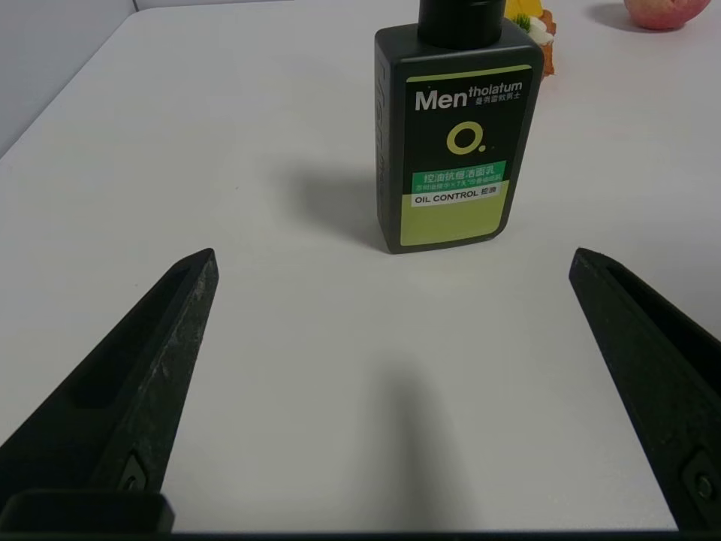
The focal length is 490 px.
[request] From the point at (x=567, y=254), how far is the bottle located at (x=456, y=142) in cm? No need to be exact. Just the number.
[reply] 9
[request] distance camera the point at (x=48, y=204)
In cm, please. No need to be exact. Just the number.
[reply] 30
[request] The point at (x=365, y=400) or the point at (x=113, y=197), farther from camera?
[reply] point at (x=113, y=197)
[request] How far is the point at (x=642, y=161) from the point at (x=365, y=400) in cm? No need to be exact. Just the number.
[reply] 24
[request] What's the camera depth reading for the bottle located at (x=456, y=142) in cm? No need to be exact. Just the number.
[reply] 20
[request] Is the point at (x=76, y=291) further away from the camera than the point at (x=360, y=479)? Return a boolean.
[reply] true
